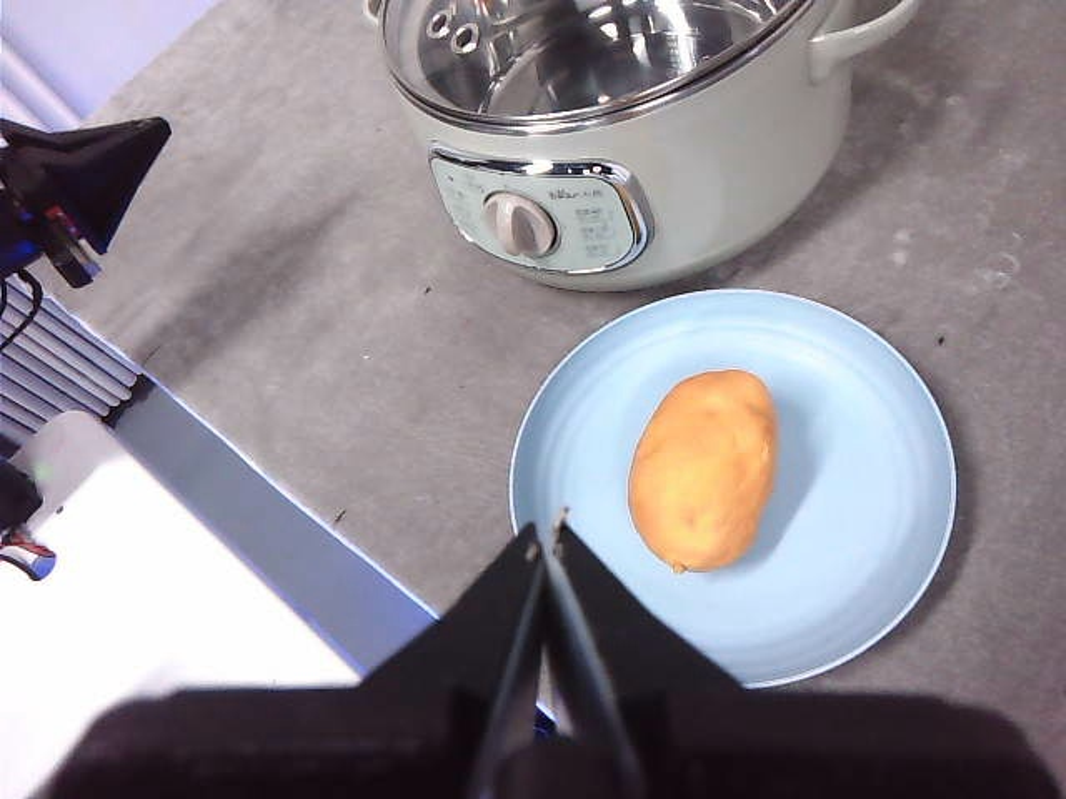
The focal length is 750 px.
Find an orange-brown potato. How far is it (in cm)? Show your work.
Pixel: (702, 475)
Edge pixels: (702, 375), (702, 570)
Span in the image = 570 - 375 = 195 px
True span ≈ 8.6 cm
Depth = focal length · true span / span in the image = 750 · 8.6 / 195 = 33.1 cm
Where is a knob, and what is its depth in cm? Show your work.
Pixel: (517, 220)
Edge pixels: (499, 191), (542, 255)
Span in the image = √((542 - 499)² + (255 - 191)²) = 77 px
True span ≈ 3.9 cm
Depth = focal length · true span / span in the image = 750 · 3.9 / 77 = 38.0 cm
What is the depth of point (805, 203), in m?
0.44
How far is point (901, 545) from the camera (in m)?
0.33
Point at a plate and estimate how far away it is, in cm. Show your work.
Pixel: (845, 553)
Edge pixels: (577, 349), (925, 587)
Span in the image = √((925 - 577)² + (587 - 349)²) = 422 px
True span ≈ 19.9 cm
Depth = focal length · true span / span in the image = 750 · 19.9 / 422 = 35.4 cm
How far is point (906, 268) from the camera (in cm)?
39.9
